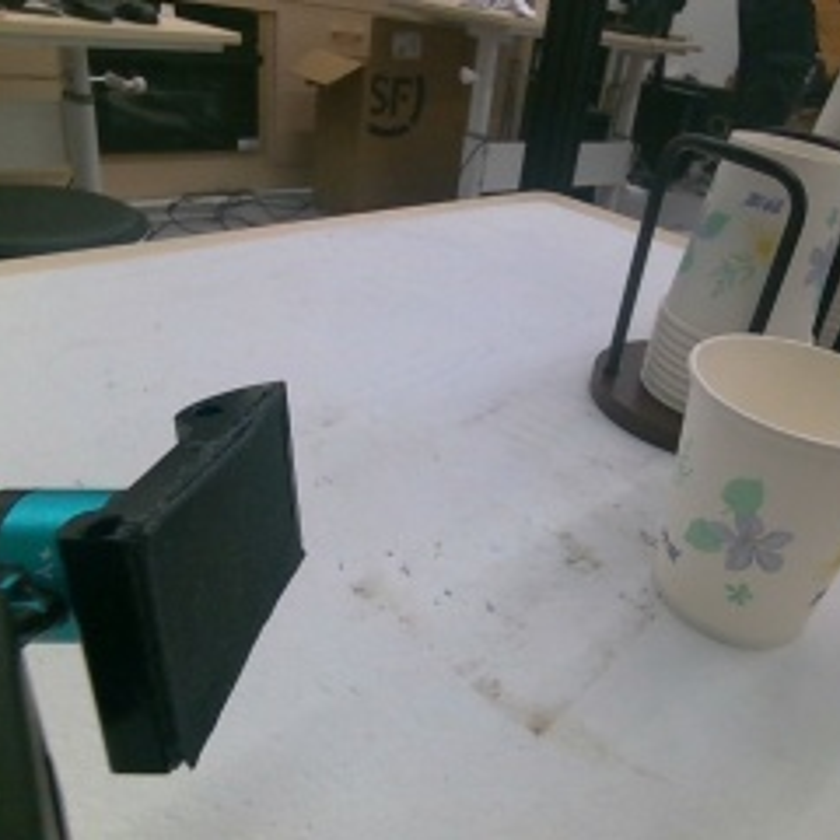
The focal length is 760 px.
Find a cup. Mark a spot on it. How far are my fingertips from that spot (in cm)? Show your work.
Where the fingertips would meet: at (579, 470), depth ≈ 11.4 cm
Cup: at (775, 460), depth ≈ 20.6 cm
Ahead = object depth − fingertip depth = 20.6 − 11.4 = 9.2 cm
Right of the fingertips ≈ 6.1 cm
Down from the fingertips ≈ 0.3 cm
Distance = √(ahead² + right² + down²) = √(9.2² + 6.1² + 0.3²) = 11.0 cm
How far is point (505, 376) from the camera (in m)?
0.384
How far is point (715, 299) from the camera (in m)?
0.327
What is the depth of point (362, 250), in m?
0.515
